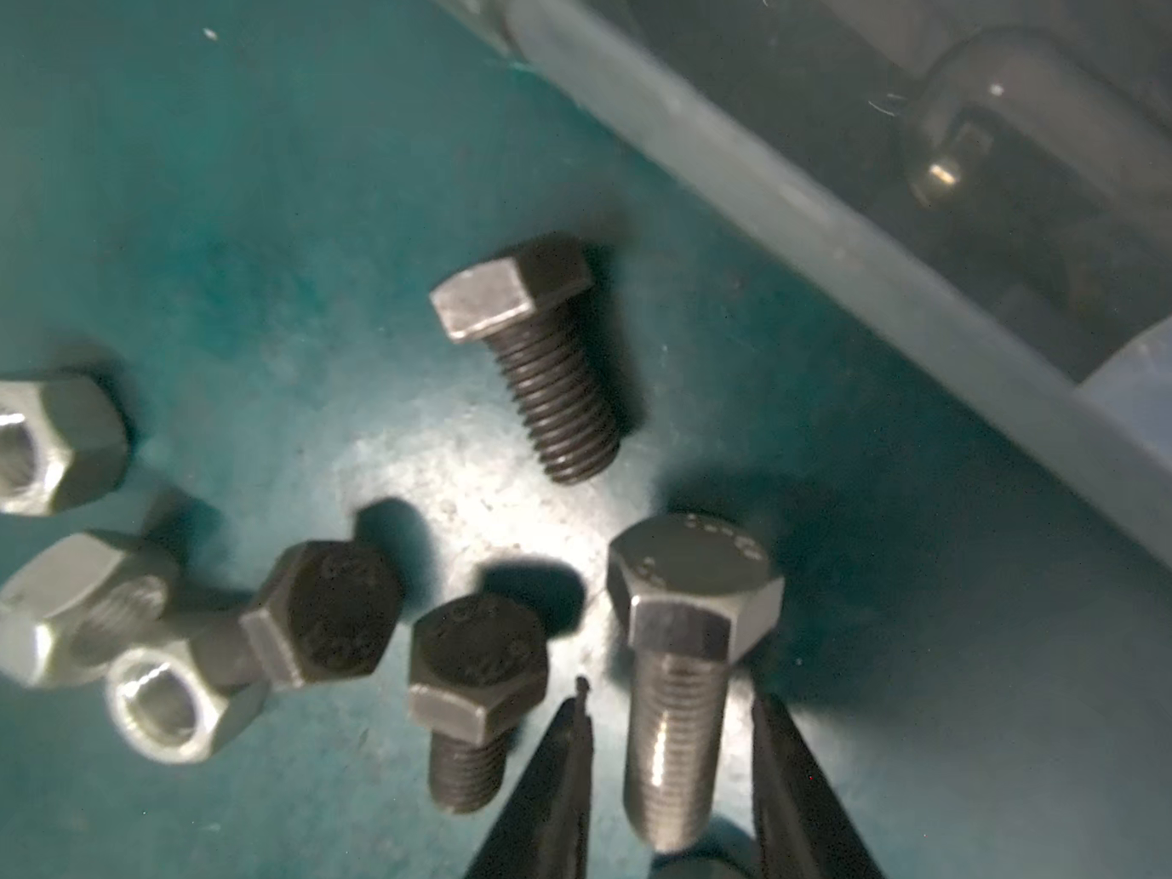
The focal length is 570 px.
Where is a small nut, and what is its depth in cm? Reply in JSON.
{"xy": [37, 447], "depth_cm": 10.5}
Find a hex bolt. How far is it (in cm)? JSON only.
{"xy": [695, 581], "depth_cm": 8.2}
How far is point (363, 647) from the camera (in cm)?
10.2
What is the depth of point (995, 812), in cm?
10.1
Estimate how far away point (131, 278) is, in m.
0.113
